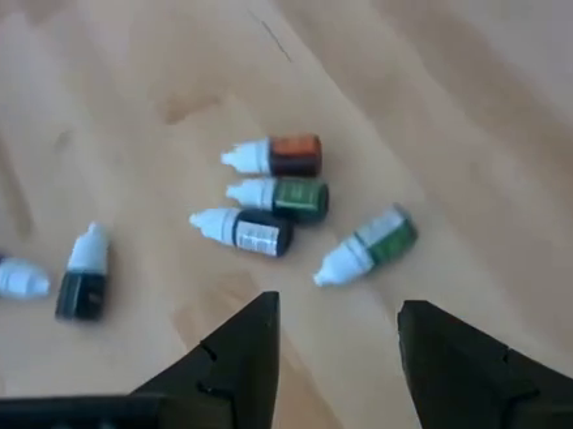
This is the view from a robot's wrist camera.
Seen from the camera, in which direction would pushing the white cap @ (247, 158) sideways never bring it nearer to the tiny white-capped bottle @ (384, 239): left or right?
Left
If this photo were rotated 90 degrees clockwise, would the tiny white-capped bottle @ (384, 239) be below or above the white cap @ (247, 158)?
Below
